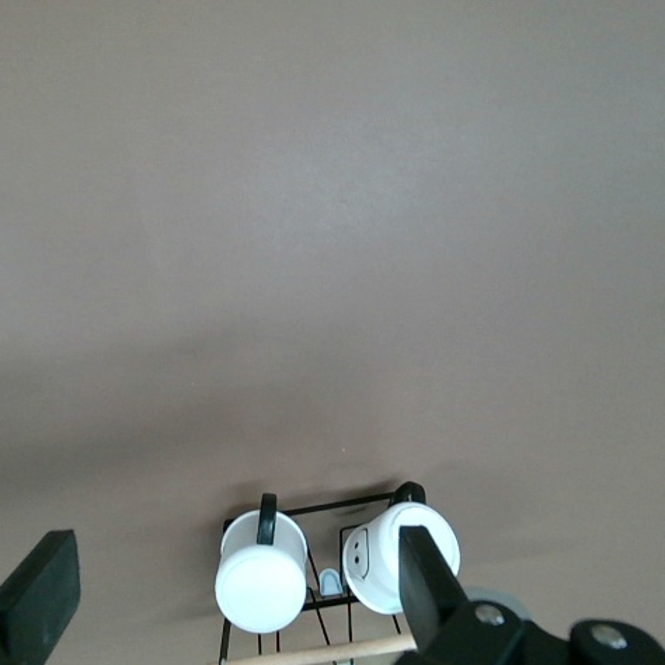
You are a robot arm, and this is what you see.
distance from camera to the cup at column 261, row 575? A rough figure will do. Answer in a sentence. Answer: From the viewpoint of this photo, the cup at column 261, row 575 is 52 centimeters away.
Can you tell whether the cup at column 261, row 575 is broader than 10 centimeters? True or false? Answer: False.
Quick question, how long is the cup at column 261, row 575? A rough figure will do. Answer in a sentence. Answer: The estimate for the length of the cup at column 261, row 575 is 13 centimeters.
